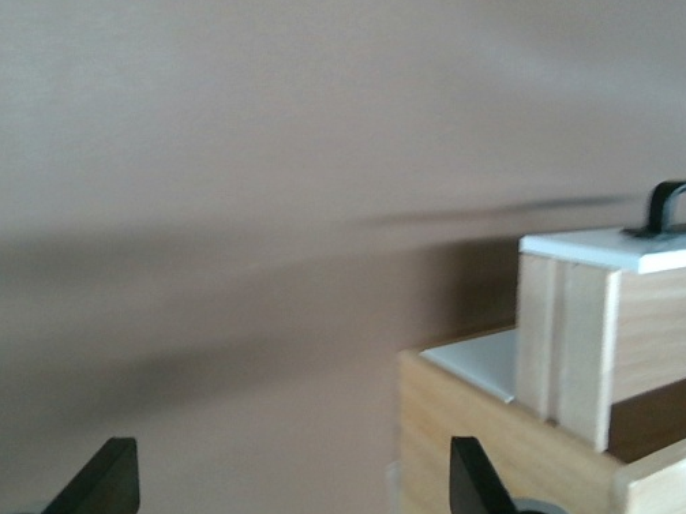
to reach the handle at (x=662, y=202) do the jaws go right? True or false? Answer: true
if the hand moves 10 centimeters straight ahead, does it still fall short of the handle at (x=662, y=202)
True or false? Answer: true
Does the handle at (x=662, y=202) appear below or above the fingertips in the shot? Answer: above
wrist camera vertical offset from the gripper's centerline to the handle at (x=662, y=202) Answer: up 7.7 centimeters
